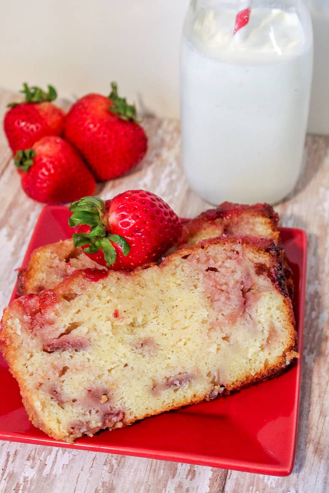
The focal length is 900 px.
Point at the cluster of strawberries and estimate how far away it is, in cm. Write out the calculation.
Position in the image: (72, 142)
Endpoints: (12, 149), (145, 135)
Span in the image = √((145 − 12)² + (149 − 135)²) = 134 px
True span ≈ 6.5 cm
Distance = focal length × true span ÷ span in the image = 900 × 6.5 ÷ 134 = 43.7 cm
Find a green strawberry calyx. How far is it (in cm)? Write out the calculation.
Position in the image: (98, 229)
Endpoints: (77, 200), (115, 261)
Span in the image = √((115 − 77)² + (261 − 200)²) = 72 px
True span ≈ 2.7 cm
Distance = focal length × true span ÷ span in the image = 900 × 2.7 ÷ 72 = 33.8 cm
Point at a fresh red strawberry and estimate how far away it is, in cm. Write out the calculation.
Position in the image: (125, 228)
Endpoints: (68, 223), (181, 229)
Span in the image = √((181 − 68)² + (229 − 223)²) = 113 px
True span ≈ 4.3 cm
Distance = focal length × true span ÷ span in the image = 900 × 4.3 ÷ 113 = 34.2 cm
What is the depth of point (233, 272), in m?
0.34
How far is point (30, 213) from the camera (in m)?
0.43
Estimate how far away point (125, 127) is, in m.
0.43
